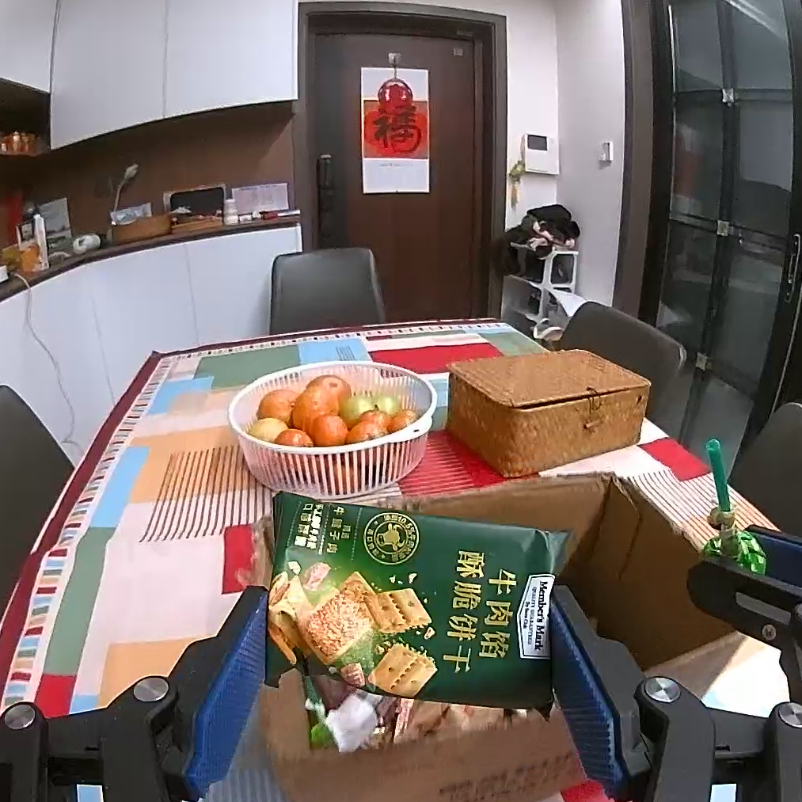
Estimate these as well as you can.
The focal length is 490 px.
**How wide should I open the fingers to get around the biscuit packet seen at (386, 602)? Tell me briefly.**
The biscuit packet seen at (386, 602): about 1.8 inches.

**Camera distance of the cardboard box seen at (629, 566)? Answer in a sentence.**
It's about 11.8 inches away.

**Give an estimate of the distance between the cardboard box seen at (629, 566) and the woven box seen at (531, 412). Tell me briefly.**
~10.5 inches

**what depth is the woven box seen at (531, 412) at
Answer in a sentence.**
The woven box seen at (531, 412) sits about 21.0 inches away.

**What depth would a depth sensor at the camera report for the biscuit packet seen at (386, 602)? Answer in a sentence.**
It's 4.5 inches away.

